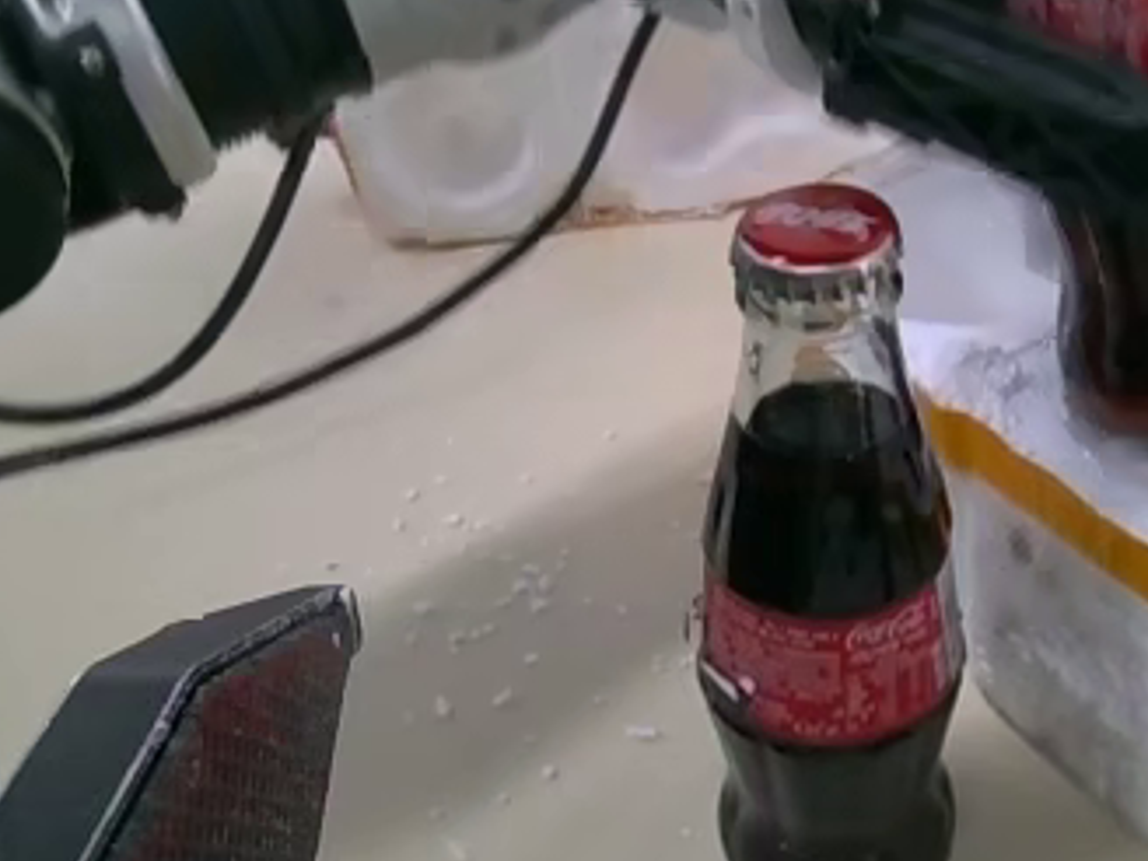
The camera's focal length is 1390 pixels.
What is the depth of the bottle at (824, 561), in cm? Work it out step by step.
Physical size ≈ 4.6 cm
Edges: (708, 561), (946, 561)
Size in the image = 946 - 708 = 238 px
Depth = focal length · physical size / size in the image = 1390 · 4.6 / 238 = 26.9 cm
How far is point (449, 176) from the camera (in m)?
0.531
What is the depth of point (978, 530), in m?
0.312
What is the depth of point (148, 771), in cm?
7.0
